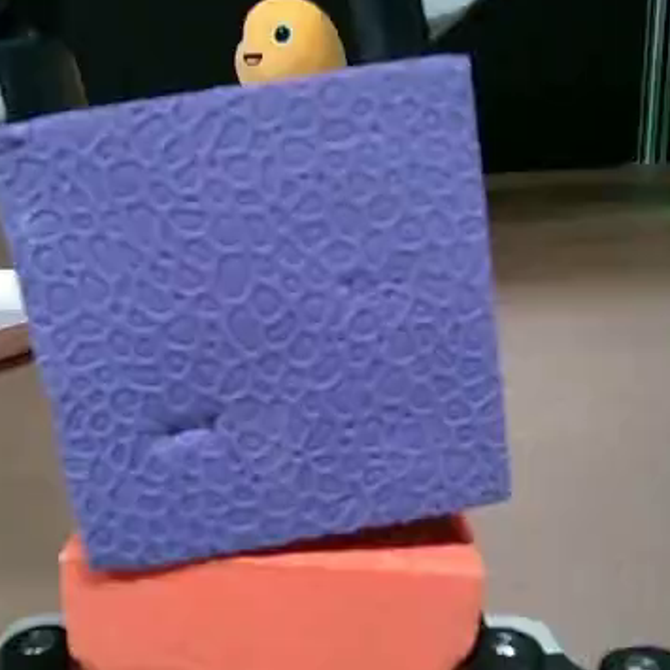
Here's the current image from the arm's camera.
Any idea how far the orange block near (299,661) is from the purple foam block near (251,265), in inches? About 2 in.
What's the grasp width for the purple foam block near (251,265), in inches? About 2 in.
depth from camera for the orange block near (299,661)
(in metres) About 0.10 m.
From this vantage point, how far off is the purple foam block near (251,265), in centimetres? About 9 cm.
